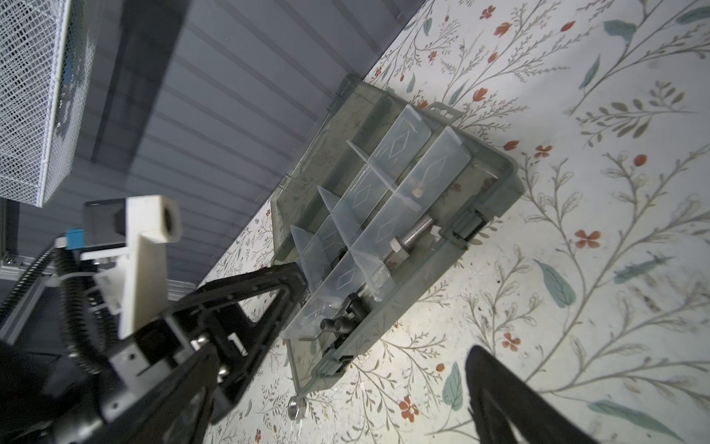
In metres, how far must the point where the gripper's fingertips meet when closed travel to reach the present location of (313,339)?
0.272

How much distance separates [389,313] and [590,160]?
19.6 cm

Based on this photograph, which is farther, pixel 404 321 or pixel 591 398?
pixel 404 321

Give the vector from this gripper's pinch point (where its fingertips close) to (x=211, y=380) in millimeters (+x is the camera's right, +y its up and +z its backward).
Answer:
(-44, -3, 8)

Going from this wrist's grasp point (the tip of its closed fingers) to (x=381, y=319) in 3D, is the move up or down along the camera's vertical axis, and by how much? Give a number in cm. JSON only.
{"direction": "down", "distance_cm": 4.0}

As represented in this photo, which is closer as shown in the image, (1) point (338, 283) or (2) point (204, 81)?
(1) point (338, 283)

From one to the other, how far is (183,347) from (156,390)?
0.282 ft

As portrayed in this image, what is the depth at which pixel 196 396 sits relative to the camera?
0.251 feet

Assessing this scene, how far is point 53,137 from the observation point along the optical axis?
13.67 inches

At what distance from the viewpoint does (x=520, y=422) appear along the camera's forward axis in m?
0.069

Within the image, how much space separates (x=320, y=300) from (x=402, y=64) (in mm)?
349

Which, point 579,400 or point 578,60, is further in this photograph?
point 578,60

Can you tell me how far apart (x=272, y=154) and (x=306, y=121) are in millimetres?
111

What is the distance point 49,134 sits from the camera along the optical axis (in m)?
0.335

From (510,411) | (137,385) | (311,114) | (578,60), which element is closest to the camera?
(510,411)

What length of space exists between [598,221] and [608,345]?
76mm

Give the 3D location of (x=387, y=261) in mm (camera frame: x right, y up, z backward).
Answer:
(53, -50, -296)

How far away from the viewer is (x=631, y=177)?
0.167m

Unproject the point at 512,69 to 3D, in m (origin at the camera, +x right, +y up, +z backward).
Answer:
(0.174, 0.140, -0.253)

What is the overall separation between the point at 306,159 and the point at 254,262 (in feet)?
0.816

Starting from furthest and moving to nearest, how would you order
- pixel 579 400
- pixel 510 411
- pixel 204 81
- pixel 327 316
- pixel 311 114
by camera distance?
pixel 311 114 > pixel 204 81 > pixel 327 316 > pixel 579 400 > pixel 510 411

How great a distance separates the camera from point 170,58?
41.3cm

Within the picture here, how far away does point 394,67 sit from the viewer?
402mm

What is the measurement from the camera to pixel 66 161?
17.09 inches

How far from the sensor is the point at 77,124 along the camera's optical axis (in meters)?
0.408

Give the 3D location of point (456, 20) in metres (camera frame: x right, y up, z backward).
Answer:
(0.153, 0.243, -0.331)

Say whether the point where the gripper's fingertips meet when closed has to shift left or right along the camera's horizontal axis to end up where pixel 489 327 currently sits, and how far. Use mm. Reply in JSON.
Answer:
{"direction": "right", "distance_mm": 121}
